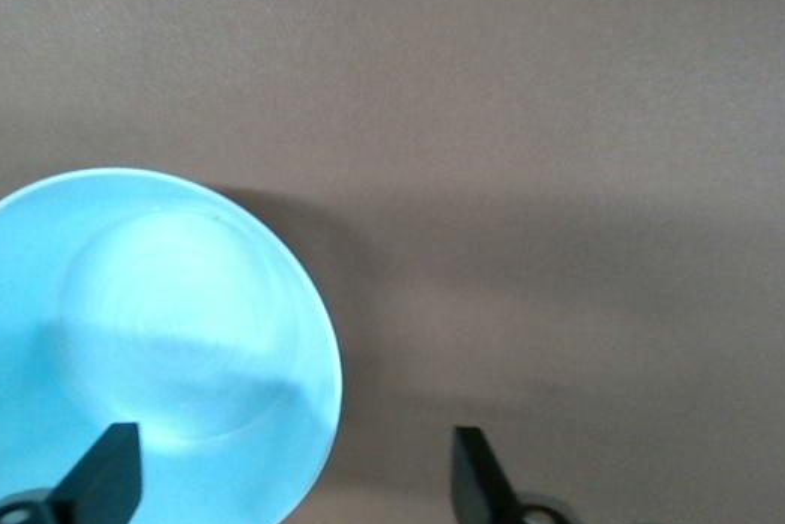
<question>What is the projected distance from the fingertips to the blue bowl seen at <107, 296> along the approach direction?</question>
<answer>approximately 4 centimeters</answer>
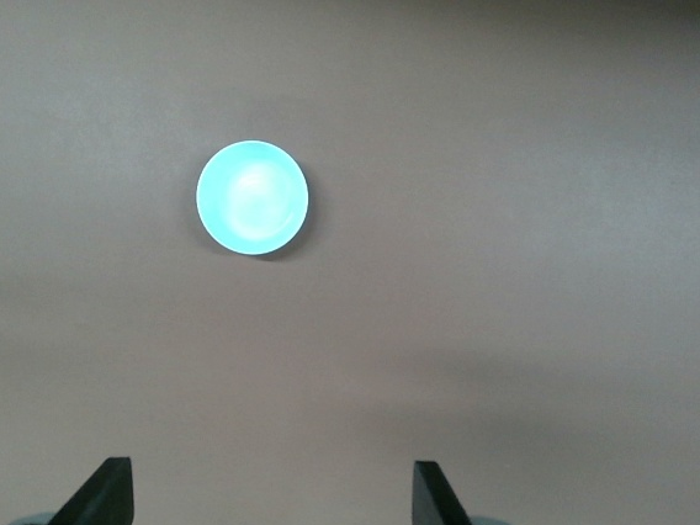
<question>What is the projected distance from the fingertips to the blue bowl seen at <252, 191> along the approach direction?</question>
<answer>approximately 40 centimeters</answer>
